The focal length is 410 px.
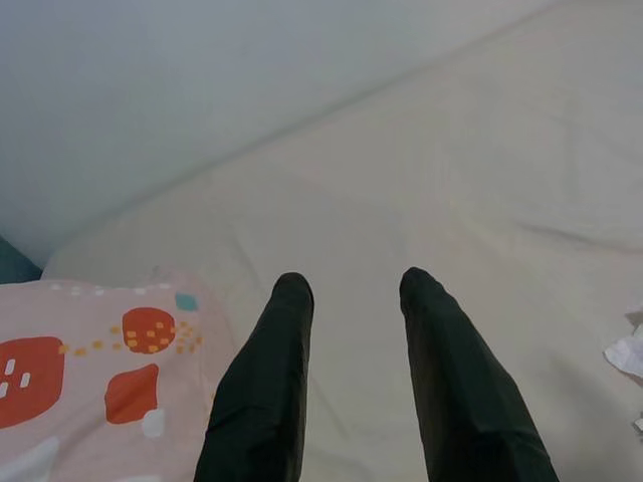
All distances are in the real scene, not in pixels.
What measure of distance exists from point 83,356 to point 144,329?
0.063 metres

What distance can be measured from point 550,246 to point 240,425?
0.512 m

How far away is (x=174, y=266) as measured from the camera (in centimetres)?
64.4

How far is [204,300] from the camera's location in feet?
1.757

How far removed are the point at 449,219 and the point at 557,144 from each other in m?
0.213

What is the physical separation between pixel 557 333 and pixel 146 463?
40.3 centimetres

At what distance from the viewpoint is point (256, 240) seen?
63.4 centimetres

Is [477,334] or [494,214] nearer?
[477,334]

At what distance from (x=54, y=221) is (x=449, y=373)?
2.950 feet

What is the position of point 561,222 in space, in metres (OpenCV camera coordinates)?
(0.297, -0.021, 0.508)

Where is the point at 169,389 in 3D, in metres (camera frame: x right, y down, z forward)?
(-0.146, 0.142, 0.388)

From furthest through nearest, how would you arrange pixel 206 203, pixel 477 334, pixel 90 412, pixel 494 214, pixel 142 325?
pixel 206 203
pixel 494 214
pixel 142 325
pixel 90 412
pixel 477 334

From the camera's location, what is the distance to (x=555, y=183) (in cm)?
55.2

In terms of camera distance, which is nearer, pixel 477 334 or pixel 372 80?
pixel 477 334

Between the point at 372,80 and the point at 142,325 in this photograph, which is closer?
the point at 142,325

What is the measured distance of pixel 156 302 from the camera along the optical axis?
1.552 ft

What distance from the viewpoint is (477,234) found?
52.9cm

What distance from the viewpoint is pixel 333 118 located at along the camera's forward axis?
81.7 cm

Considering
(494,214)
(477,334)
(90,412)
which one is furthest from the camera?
(494,214)

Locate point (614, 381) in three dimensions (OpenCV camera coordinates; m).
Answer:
(0.270, 0.131, 0.375)

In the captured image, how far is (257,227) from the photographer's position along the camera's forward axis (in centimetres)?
65.5

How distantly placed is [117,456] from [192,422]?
0.069m

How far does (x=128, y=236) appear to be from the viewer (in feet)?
2.462
